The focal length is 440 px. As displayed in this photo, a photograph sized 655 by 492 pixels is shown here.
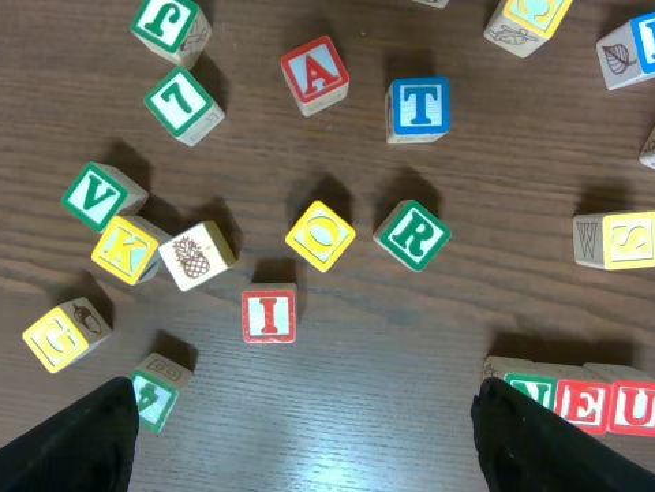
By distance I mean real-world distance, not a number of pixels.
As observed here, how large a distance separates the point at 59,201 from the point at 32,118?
2.18 inches

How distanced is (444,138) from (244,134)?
0.399ft

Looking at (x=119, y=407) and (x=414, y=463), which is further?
(x=414, y=463)

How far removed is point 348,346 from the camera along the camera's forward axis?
0.923ft

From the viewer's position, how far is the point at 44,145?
27.0 cm

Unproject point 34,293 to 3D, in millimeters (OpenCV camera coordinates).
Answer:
(-191, 31, 276)

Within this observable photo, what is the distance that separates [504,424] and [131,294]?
0.252m

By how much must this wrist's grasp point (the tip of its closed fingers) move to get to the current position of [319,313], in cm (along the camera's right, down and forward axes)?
(0.2, 0.9, 18.5)

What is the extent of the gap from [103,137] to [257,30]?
117mm

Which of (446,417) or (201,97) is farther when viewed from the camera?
(446,417)

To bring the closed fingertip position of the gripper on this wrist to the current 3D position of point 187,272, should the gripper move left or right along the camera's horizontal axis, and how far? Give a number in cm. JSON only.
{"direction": "left", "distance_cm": 7.2}

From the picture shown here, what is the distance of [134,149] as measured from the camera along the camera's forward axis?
0.271 metres

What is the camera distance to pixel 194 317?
27.8cm

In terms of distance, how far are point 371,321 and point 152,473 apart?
0.177 meters

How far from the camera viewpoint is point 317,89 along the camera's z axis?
0.241 m

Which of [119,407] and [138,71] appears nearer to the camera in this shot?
[119,407]

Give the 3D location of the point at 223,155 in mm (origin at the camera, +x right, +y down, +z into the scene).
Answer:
(-65, -56, 272)

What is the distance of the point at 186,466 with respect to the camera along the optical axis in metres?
0.285

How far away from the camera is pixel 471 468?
0.288 metres

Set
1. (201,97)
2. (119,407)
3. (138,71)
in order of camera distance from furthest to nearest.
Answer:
(138,71) → (201,97) → (119,407)

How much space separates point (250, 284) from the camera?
273 mm

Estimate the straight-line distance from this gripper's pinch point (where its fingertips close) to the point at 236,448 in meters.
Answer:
0.220

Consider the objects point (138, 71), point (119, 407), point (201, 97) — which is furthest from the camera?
point (138, 71)

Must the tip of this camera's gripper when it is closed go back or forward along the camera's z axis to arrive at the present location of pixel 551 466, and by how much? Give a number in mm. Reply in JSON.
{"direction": "back", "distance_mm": 30}

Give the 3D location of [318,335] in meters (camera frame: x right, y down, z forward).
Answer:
(-0.006, 0.056, 0.281)

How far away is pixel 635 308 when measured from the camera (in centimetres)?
28.3

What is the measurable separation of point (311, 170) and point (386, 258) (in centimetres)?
7.2
